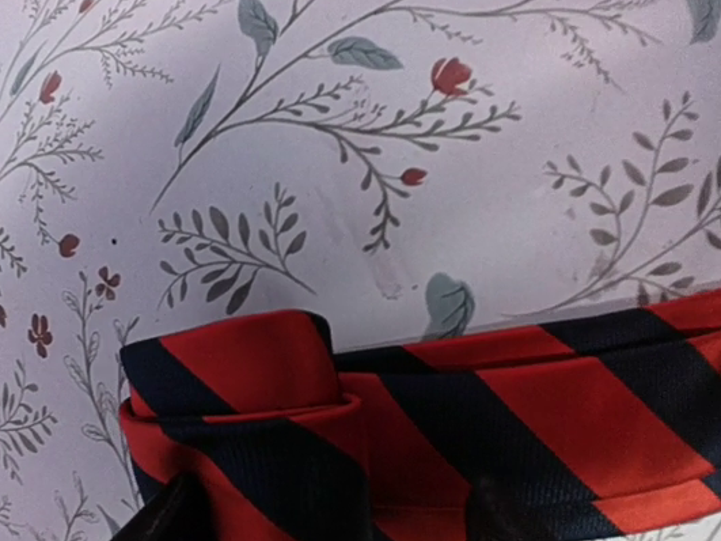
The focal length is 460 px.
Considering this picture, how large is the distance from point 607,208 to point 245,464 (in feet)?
0.34

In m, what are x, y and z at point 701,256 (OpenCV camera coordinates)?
(0.090, -0.003, 0.100)

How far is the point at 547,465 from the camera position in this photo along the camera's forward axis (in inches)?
3.83

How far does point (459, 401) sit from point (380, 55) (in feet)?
0.31

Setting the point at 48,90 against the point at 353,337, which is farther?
the point at 48,90

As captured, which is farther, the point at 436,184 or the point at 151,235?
the point at 151,235

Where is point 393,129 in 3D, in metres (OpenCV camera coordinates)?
(0.009, -0.038, 0.121)

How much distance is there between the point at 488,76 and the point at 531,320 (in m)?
0.07

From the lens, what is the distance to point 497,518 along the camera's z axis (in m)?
0.08

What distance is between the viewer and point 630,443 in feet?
0.30

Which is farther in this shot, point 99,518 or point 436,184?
point 99,518

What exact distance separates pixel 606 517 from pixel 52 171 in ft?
0.72

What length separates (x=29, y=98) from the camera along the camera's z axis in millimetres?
161

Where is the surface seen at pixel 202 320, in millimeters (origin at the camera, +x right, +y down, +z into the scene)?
(-47, 15, 133)

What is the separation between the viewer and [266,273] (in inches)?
5.05

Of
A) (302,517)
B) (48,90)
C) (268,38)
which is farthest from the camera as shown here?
(48,90)

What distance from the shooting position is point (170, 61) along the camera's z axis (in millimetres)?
141

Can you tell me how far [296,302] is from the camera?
4.96 inches

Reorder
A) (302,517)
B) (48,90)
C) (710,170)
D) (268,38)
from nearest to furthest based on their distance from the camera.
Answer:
(302,517) → (710,170) → (268,38) → (48,90)

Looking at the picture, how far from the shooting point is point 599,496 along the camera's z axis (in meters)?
0.09

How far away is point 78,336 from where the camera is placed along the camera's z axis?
146 millimetres

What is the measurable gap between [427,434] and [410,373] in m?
0.02

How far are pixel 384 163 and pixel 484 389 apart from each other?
0.06 meters
